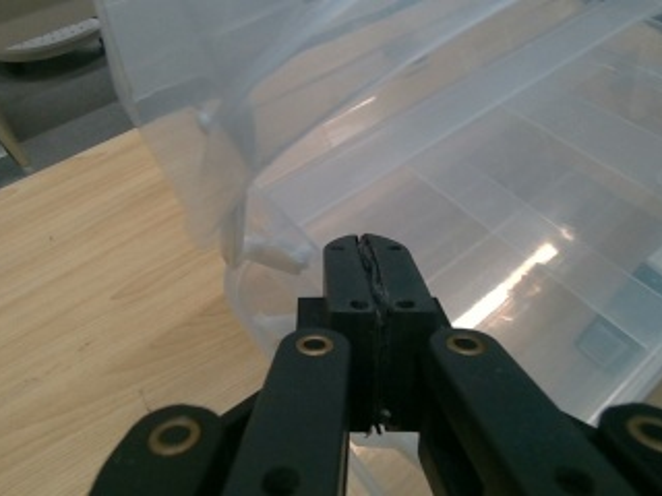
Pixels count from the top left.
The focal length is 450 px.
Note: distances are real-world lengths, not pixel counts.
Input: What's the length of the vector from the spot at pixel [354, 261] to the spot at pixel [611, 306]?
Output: 20.3 centimetres.
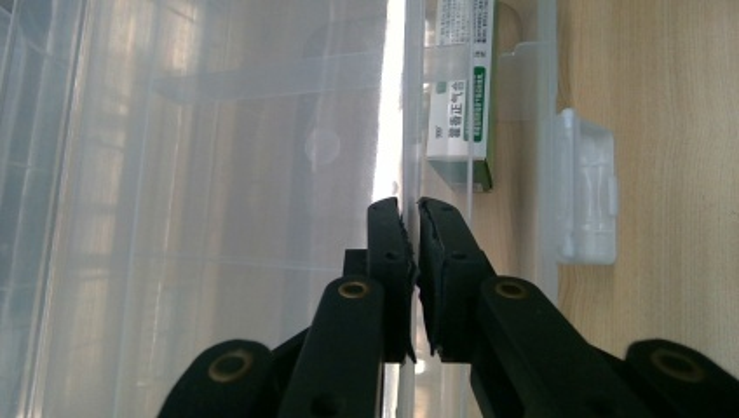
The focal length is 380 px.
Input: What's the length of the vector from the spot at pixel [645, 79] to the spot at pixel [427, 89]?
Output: 15.9 centimetres.
